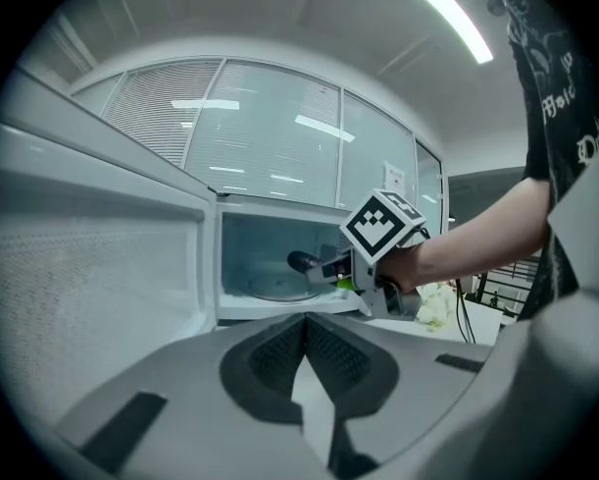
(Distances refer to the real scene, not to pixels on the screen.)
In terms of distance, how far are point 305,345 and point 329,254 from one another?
1.170 ft

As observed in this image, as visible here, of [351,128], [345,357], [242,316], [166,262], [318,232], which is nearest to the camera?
[345,357]

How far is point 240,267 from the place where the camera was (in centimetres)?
49.7

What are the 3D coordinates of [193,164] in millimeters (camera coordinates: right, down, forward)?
(-669, -478, 766)

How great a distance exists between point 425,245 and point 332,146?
1.17 metres

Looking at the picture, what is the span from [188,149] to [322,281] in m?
1.12

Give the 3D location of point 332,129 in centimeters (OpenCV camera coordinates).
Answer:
(26.7, -90.9, 103.1)

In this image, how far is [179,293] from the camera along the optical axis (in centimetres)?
14.8

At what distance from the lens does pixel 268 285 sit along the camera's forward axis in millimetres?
383

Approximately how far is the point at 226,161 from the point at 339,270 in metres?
0.98

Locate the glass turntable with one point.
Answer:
(277, 287)

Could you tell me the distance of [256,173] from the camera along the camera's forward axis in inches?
35.21

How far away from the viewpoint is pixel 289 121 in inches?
36.34

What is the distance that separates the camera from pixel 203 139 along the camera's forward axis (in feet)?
2.51

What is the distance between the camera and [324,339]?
0.270 ft

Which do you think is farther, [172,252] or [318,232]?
[318,232]

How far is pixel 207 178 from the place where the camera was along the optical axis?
804mm

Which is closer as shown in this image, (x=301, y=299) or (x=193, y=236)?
(x=193, y=236)
